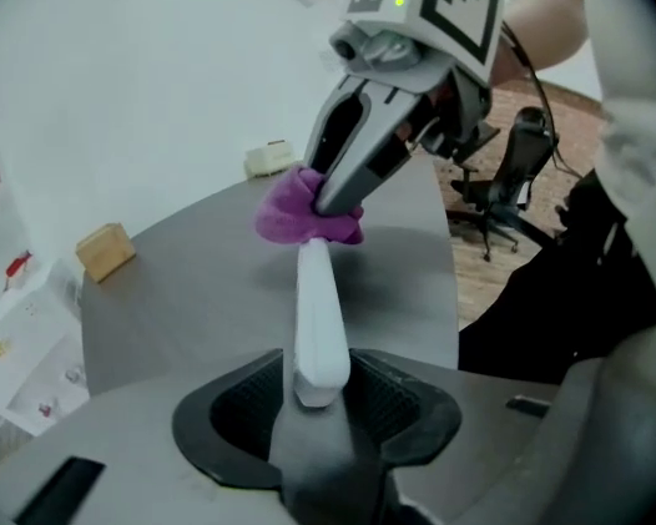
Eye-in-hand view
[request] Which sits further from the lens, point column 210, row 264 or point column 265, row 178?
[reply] point column 265, row 178
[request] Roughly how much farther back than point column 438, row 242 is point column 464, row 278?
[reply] 93.8 cm
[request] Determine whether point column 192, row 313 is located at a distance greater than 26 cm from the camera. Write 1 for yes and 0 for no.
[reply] 0
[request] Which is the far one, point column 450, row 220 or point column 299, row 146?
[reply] point column 450, row 220
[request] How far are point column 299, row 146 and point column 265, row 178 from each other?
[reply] 55.8 cm
